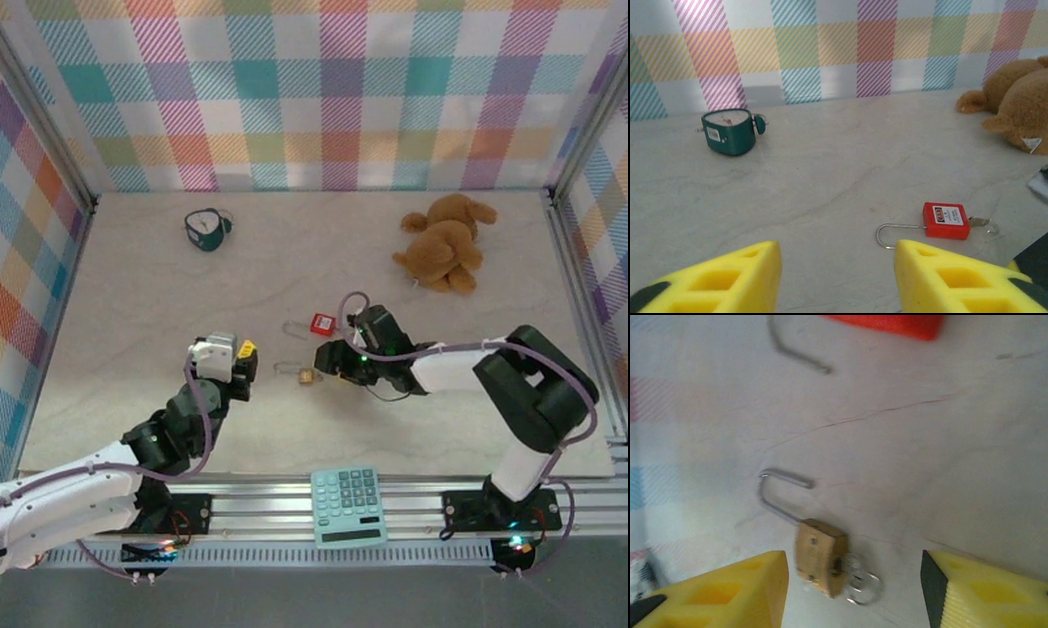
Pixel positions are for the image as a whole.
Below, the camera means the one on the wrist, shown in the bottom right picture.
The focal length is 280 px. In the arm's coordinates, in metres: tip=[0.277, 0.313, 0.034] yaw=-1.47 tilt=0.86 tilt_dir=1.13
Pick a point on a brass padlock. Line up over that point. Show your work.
Brass padlock: at (817, 557)
Where the gripper would land: (894, 547)
Error right in the image ≈ -0.035 m
Error up in the image ≈ -0.011 m
Image right, in the arm's axes = (cos(yaw), sin(yaw)) = (cos(-1.47), sin(-1.47)) = (0.101, -0.995)
Image up, in the arm's axes = (-sin(yaw), cos(yaw)) = (0.995, 0.101)
Move = error right * image right + error up * image up = -0.035 * (0.101, -0.995) + (-0.011) * (0.995, 0.101) = (-0.014, 0.034) m
Target = tip + move = (0.277, 0.313) + (-0.014, 0.034) = (0.263, 0.347) m
Length of the move = sqrt((-0.014)^2 + 0.034^2) = 0.037 m
Lined up already (within 0.02 m)? 0.037 >= 0.02, so no
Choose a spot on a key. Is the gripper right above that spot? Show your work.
Key: at (857, 581)
Where the gripper would land: (894, 547)
Error right in the image ≈ -0.021 m
Error up in the image ≈ -0.022 m
Image right, in the arm's axes = (cos(yaw), sin(yaw)) = (cos(-1.47), sin(-1.47)) = (0.101, -0.995)
Image up, in the arm's axes = (-sin(yaw), cos(yaw)) = (0.995, 0.101)
Move = error right * image right + error up * image up = -0.021 * (0.101, -0.995) + (-0.022) * (0.995, 0.101) = (-0.024, 0.019) m
Target = tip + move = (0.277, 0.313) + (-0.024, 0.019) = (0.253, 0.332) m
Length of the move = sqrt((-0.024)^2 + 0.019^2) = 0.031 m
Lined up (within 0.02 m)? 0.031 >= 0.02, so no
